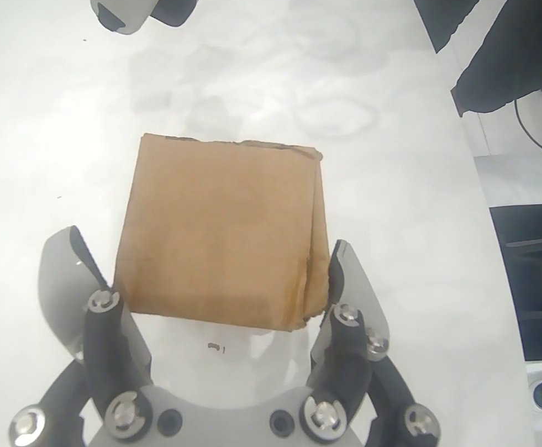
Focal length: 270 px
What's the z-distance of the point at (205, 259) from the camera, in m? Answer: 0.102 meters
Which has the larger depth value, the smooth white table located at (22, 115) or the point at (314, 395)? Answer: the smooth white table located at (22, 115)
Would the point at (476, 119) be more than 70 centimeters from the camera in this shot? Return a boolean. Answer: true
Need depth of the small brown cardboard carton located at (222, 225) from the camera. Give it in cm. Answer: 10.6 centimeters
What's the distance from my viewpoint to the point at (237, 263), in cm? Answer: 10.3 centimeters
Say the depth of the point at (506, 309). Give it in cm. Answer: 19.8 centimeters
